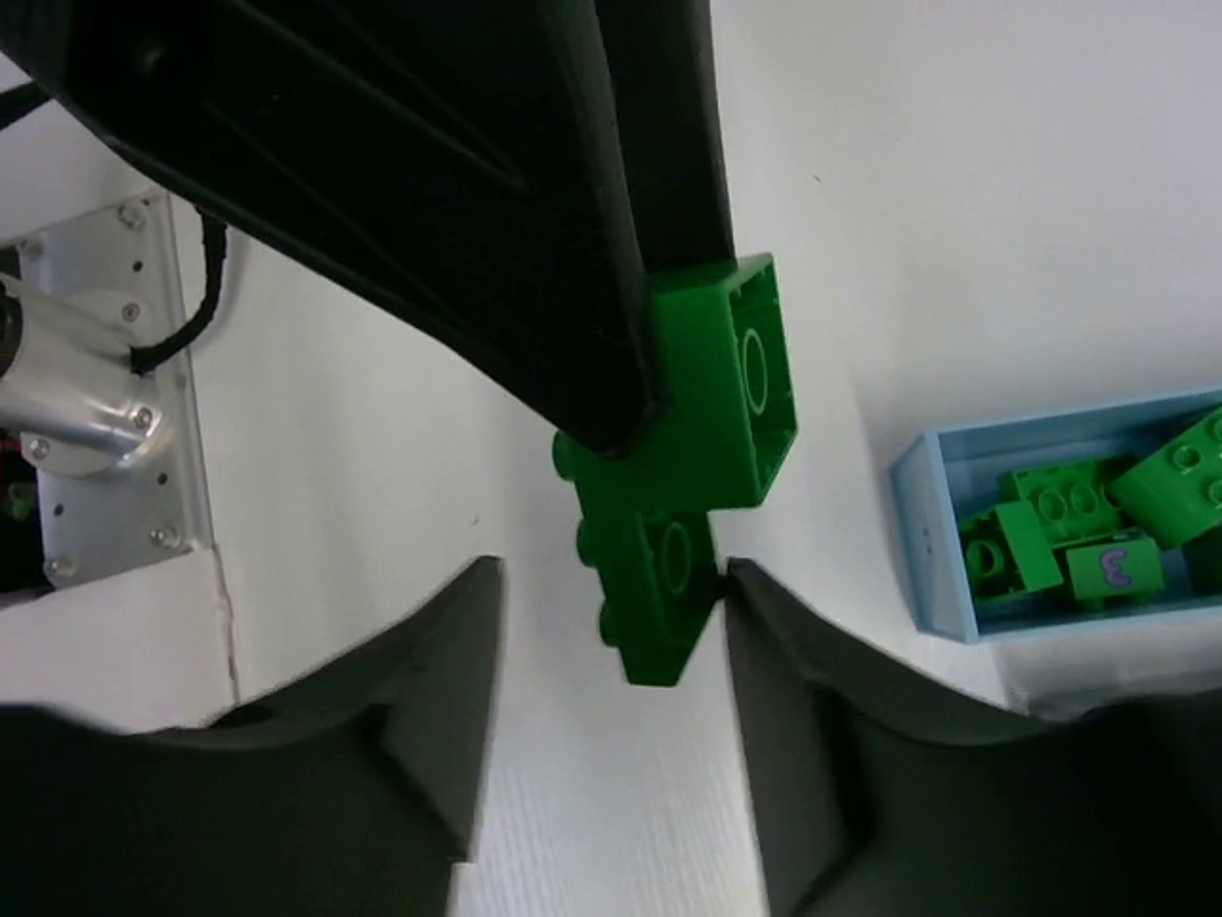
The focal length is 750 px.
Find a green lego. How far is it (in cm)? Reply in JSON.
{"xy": [1007, 553], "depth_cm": 26.4}
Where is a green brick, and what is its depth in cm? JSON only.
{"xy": [1066, 491], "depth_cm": 29.1}
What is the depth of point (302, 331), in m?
0.385
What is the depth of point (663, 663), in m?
0.122
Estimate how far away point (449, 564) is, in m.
0.351
